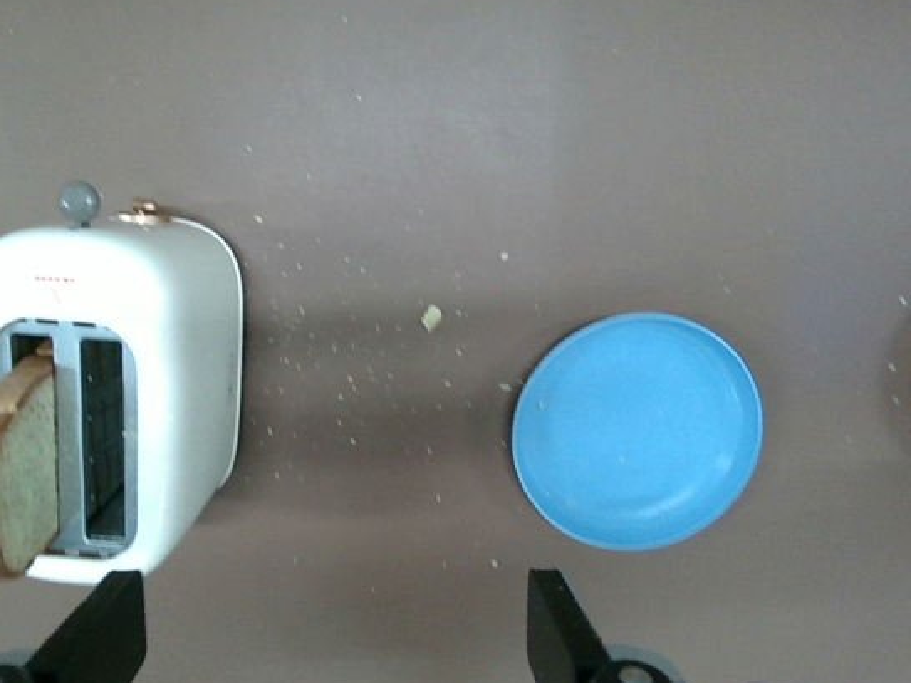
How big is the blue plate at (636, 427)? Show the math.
True span ≈ 19.7 cm
Edges: (512, 432), (762, 432)
Span in the image = 762 − 512 = 250 px
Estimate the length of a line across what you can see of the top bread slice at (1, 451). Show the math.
True span ≈ 10.3 cm
Edges: (0, 380), (5, 577)
Span in the image = √((5 − 0)² + (577 − 380)²) = 197 px
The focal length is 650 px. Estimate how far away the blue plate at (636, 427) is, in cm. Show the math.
Distance from the camera = focal length × true span / span in the image = 650 × 19.7 / 250 = 51.2 cm
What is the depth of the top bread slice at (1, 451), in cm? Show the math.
Distance from the camera = focal length × true span / span in the image = 650 × 10.3 / 197 = 34.0 cm
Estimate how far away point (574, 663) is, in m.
0.114
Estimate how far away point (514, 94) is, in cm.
49.0
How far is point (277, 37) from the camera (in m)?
0.487
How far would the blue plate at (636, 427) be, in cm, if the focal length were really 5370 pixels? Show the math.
Distance from the camera = focal length × true span / span in the image = 5370 × 19.7 / 250 = 423.2 cm
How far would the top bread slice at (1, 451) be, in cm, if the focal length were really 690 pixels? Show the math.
Distance from the camera = focal length × true span / span in the image = 690 × 10.3 / 197 = 36.1 cm
